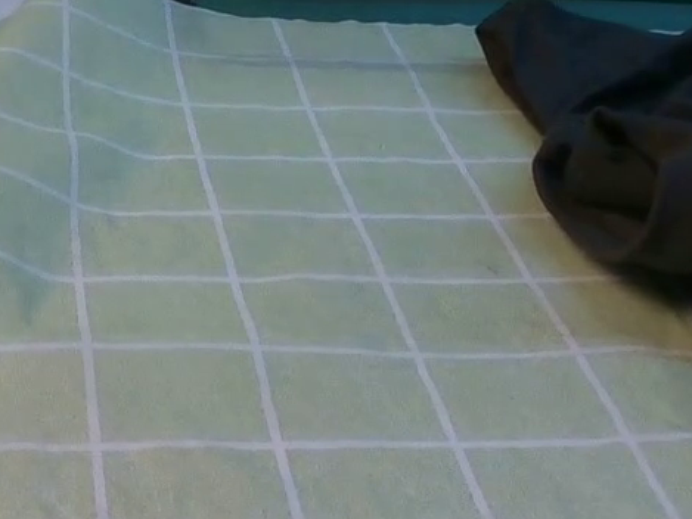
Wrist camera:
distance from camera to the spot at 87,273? About 38.6 cm.
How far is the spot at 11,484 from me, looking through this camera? That's 30.5 cm.
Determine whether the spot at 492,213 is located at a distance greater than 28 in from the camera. no
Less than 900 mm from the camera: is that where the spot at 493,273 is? yes
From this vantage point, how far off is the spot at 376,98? Somewhere near 51.9 cm.
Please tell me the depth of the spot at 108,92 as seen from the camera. The spot at 108,92 sits about 47.7 cm away.
